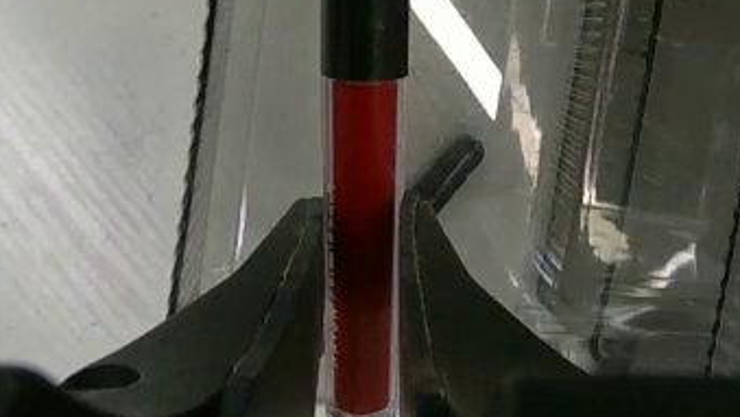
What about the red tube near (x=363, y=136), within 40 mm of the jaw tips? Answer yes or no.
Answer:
Yes
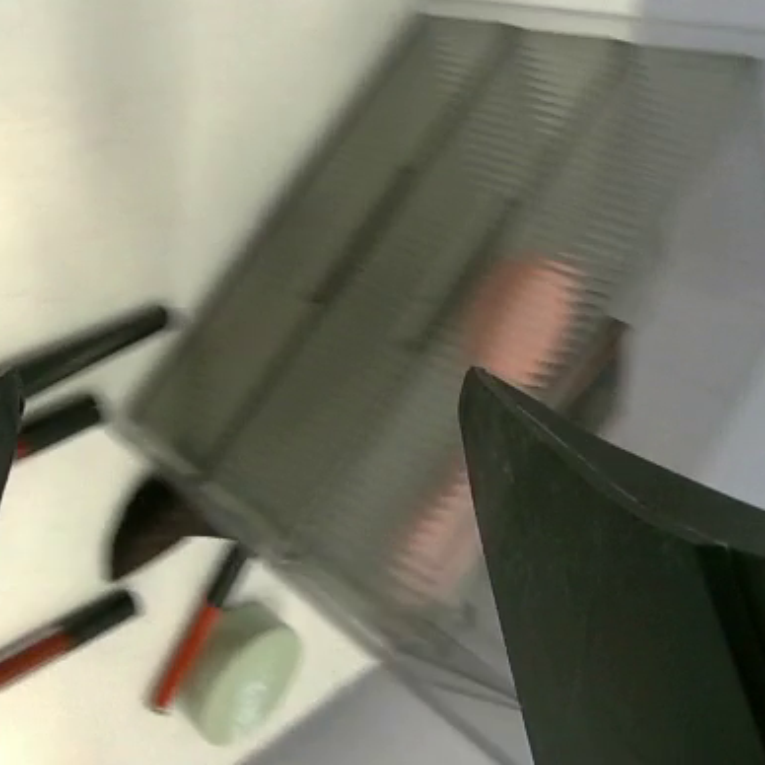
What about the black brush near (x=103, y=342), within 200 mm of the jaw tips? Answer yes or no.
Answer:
Yes
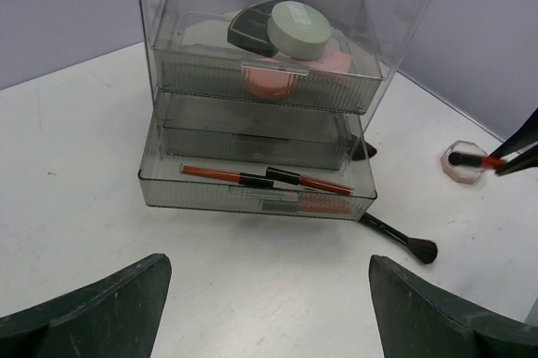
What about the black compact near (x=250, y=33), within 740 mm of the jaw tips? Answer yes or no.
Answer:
Yes
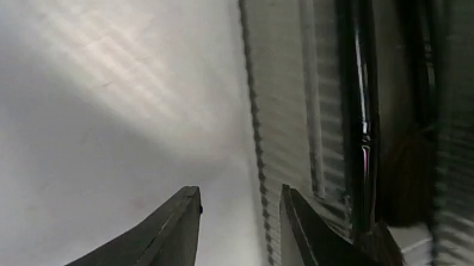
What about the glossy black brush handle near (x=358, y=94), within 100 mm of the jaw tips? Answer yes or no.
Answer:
Yes
